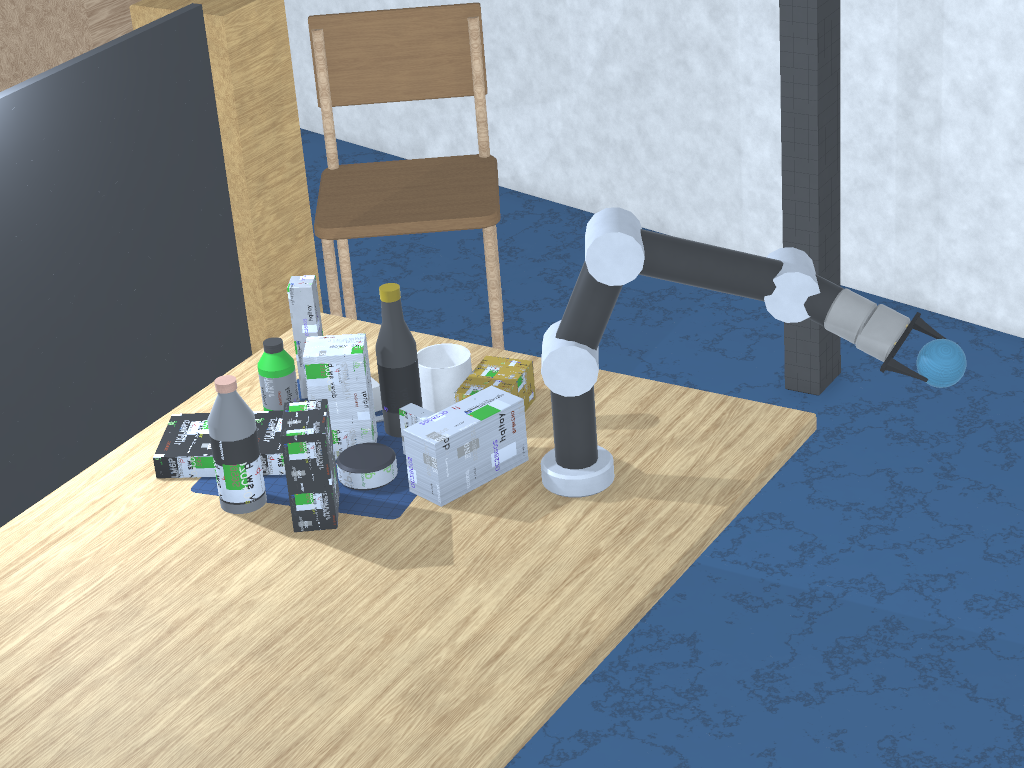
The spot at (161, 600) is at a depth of 2.77 m.
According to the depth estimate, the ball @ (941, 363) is 2.84 m from the camera.
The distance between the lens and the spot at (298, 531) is 2.90 m.
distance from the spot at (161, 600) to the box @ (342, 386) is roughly 0.43 m
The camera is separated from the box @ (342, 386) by 3.02 m.
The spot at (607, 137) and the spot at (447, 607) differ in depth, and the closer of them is the spot at (447, 607).
